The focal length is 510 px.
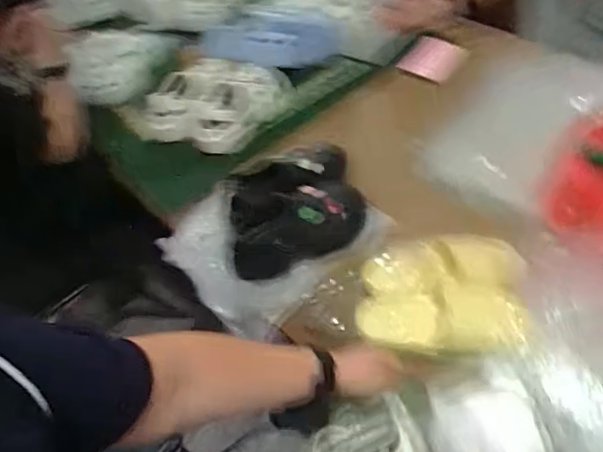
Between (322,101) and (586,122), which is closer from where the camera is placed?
(586,122)

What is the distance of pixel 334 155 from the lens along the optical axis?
3.143 feet

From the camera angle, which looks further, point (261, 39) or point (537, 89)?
point (537, 89)

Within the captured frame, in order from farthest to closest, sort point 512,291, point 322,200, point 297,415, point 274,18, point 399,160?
point 274,18 > point 399,160 > point 322,200 > point 512,291 > point 297,415

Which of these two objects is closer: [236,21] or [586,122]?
[586,122]

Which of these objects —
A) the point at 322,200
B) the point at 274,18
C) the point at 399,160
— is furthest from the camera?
the point at 274,18

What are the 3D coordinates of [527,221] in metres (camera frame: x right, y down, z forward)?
(0.411, -0.008, 0.934)

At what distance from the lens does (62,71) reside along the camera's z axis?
1120 mm

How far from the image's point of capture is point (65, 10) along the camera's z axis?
154.1 cm

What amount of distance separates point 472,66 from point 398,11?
0.855 ft

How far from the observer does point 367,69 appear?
122.3cm

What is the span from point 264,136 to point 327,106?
0.544 feet

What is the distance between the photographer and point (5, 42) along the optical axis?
3.882ft

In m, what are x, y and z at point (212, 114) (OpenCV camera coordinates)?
(-0.189, -0.235, 1.087)

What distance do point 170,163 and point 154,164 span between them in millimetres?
36

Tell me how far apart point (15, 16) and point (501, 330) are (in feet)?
3.918

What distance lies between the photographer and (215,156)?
1.128 m

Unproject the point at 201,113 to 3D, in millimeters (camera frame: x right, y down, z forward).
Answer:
(-216, -241, 1102)

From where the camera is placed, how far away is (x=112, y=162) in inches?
44.09

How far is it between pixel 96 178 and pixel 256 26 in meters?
0.530

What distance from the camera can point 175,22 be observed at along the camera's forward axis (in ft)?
4.643

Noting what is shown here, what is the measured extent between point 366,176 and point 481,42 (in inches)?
19.92

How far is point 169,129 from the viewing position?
112.8 centimetres
